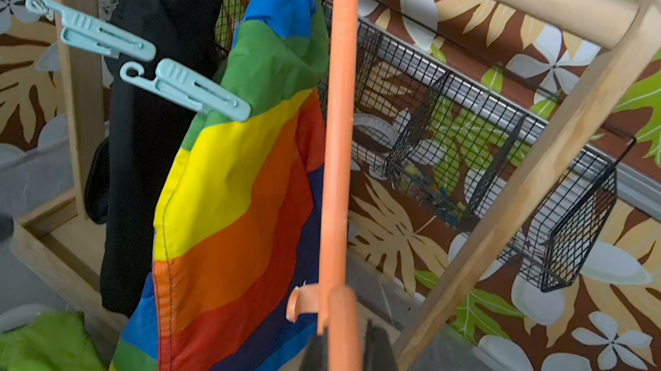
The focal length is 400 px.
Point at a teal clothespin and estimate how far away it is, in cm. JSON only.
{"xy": [182, 85], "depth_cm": 23.3}
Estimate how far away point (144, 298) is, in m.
0.272
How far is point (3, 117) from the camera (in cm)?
71.3
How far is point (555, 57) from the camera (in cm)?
50.2
